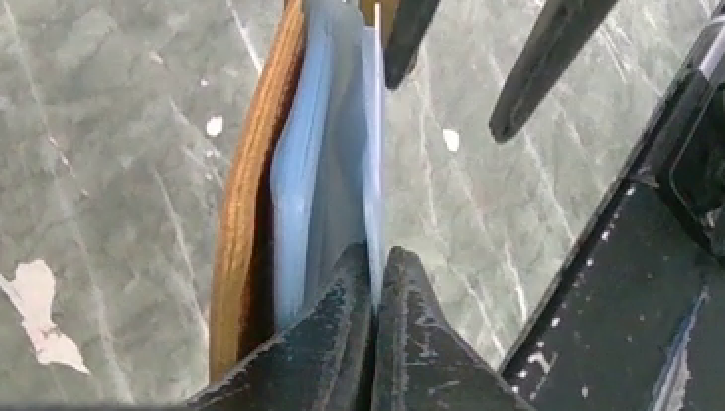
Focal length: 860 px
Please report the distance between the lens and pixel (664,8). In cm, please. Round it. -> Roughly 51cm.
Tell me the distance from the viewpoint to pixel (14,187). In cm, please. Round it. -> Roughly 24cm.
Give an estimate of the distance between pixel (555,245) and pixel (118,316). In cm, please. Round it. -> Roughly 19cm.
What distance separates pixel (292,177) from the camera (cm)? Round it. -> Roughly 11cm.
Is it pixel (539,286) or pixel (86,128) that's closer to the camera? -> Pixel (86,128).
